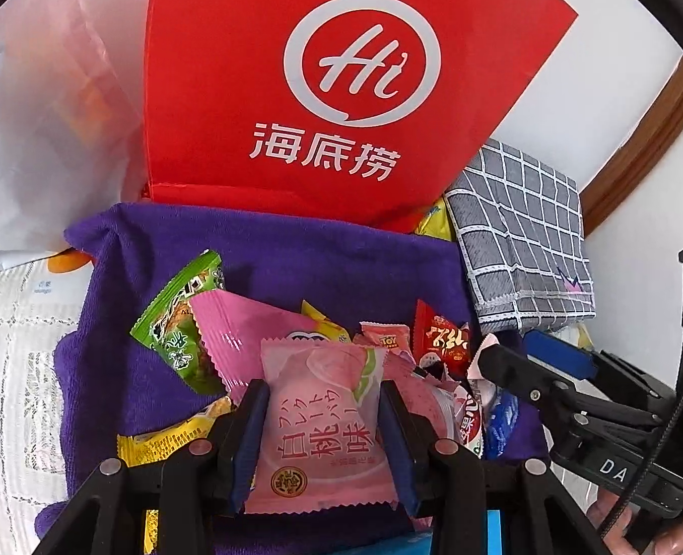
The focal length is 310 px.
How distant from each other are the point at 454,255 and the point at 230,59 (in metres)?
0.232

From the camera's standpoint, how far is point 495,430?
0.186m

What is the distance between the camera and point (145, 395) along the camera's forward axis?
0.143m

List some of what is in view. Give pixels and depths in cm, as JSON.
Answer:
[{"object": "pale pink peach-flavour packet", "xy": [323, 428], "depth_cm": 9.7}]

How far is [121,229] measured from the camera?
0.521ft

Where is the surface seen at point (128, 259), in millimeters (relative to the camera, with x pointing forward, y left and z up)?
(164, 135, 15)

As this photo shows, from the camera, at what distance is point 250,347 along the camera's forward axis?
12.0cm

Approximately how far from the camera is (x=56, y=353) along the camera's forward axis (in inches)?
4.42

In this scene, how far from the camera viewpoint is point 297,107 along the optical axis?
15.3cm

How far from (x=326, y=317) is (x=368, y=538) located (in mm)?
148

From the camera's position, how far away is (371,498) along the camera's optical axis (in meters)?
0.086

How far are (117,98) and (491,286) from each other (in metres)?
0.322

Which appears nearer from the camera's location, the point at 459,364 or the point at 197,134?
the point at 197,134

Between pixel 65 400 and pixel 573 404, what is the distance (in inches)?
9.27

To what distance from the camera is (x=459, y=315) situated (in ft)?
0.866

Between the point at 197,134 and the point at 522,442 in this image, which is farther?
the point at 522,442

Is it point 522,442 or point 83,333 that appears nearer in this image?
point 83,333

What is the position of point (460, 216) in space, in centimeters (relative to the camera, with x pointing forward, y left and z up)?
(26.6, -10.8, 5.7)
